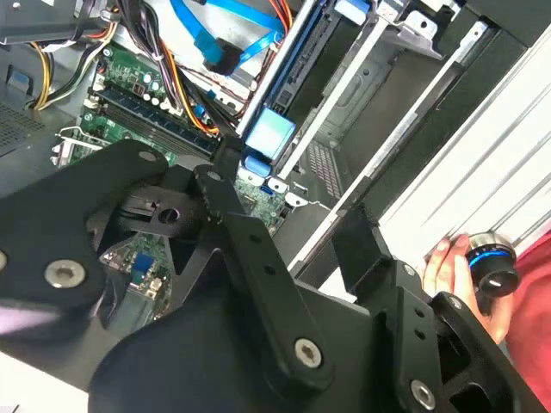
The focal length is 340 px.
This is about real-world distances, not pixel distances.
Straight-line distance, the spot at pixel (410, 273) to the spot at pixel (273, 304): 2.6 inches.
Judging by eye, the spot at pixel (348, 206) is 8.5 inches from the camera.
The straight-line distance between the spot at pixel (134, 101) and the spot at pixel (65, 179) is 11.4 inches.
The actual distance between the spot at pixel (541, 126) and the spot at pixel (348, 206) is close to 11.1 inches.
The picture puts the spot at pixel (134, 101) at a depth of 13.2 inches.
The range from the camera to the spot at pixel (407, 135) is 7.5 inches.
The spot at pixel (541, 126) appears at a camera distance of 13.8 inches.
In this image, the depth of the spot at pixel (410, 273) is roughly 4.5 inches.
